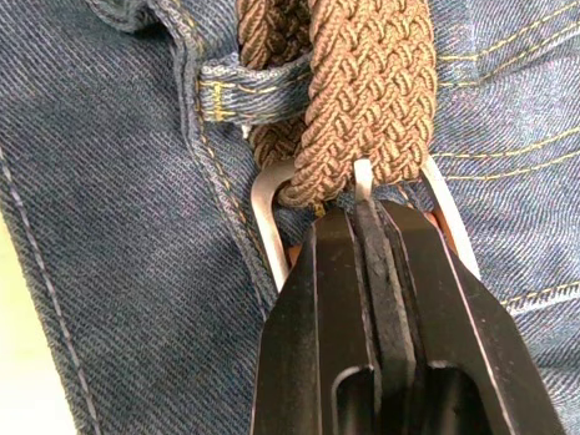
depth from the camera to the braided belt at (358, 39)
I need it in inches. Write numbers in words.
three inches
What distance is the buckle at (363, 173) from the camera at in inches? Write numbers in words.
four inches
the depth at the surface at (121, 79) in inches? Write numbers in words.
four inches
